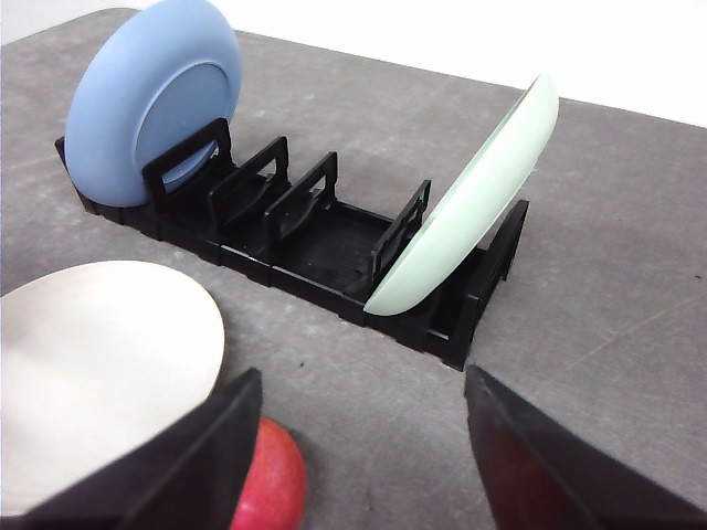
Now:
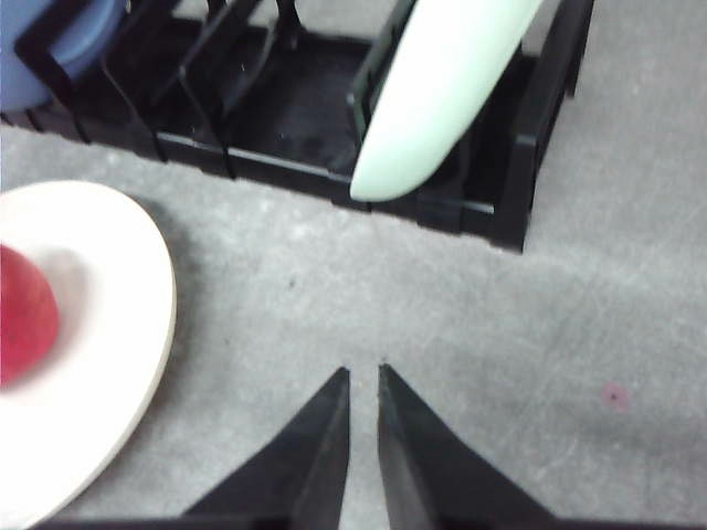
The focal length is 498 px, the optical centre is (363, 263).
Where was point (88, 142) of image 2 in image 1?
[160, 240]
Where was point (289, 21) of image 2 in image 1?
[330, 193]
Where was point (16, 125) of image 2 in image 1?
[101, 215]
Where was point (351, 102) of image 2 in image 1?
[373, 254]
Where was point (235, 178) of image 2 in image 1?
[271, 285]
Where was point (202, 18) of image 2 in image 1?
[268, 177]
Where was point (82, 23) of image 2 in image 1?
[184, 161]
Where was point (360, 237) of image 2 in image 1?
[355, 342]
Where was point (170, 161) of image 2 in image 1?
[223, 265]
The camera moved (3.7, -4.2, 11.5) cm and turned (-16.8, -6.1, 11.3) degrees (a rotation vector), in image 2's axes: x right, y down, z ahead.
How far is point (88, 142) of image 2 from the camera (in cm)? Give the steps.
Match in image 1: (160, 240)
Lens distortion: small
Corrected for the turn = (160, 240) rotated by (16.8, 6.1, -11.3) degrees = (197, 129)
Disparity in x = 197 − 88 = 109 px
Pixels from centre = 197 − 363 = -166 px
Depth = (focal length × move right − pixels from centre × move ahead) ÷ disparity = (498 × 3.7 − (-166) × 11.5) ÷ 109 = (1842.6 − (-1909)) ÷ 109 = 3751.6 ÷ 109 = 34.4 cm
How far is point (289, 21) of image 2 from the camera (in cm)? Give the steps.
Match in image 1: (330, 193)
Lens distortion: small
Corrected for the turn = (330, 193) rotated by (16.8, 6.1, -11.3) degrees = (353, 38)
Disparity in x = 353 − 289 = 64 px
Pixels from centre = 353 − 363 = -10 px
Depth = (focal length × move right − pixels from centre × move ahead) ÷ disparity = (498 × 3.7 − (-10) × 11.5) ÷ 64 = (1842.6 − (-115)) ÷ 64 = 1957.6 ÷ 64 = 30.6 cm
